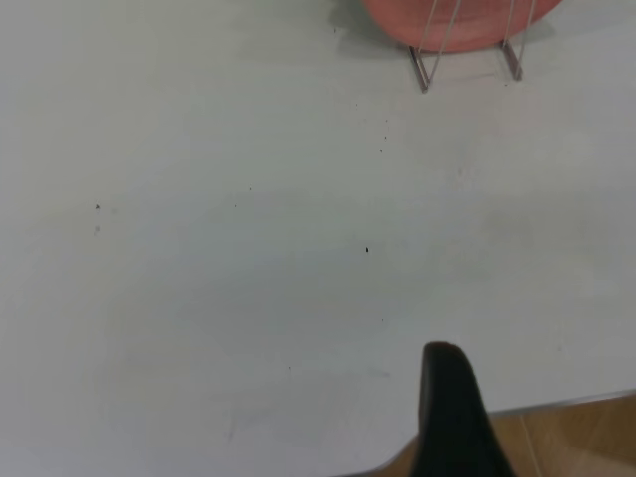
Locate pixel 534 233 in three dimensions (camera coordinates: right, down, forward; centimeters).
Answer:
(16.8, -0.4, 47.7)

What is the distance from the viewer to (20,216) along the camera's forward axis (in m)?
0.493

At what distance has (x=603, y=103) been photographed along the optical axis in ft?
1.747

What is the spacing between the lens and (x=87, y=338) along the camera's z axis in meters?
0.447

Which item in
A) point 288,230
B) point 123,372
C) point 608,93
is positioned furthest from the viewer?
point 608,93

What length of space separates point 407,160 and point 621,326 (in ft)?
0.672

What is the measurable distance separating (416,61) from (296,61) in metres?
0.109

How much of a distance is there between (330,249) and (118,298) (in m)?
0.163

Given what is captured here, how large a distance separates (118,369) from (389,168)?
26.1 cm

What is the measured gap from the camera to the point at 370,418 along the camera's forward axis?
1.370ft

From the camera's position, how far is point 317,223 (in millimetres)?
485

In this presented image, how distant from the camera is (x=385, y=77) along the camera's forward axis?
55.1 centimetres

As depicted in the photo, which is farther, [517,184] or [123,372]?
[517,184]

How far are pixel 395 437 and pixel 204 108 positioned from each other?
0.317 meters

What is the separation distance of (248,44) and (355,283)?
257 millimetres

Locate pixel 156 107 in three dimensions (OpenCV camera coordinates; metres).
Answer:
(-0.141, -0.114, 0.540)

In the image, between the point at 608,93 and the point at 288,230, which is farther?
the point at 608,93

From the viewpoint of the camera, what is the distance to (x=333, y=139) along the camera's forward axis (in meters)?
0.522

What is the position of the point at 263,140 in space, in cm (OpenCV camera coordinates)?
(-4.6, -8.3, 52.2)

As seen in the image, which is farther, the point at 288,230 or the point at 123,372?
the point at 288,230

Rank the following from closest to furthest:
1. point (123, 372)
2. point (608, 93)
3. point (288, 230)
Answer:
point (123, 372)
point (288, 230)
point (608, 93)

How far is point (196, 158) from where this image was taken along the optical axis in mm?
515

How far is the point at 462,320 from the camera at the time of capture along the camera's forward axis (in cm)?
44.7
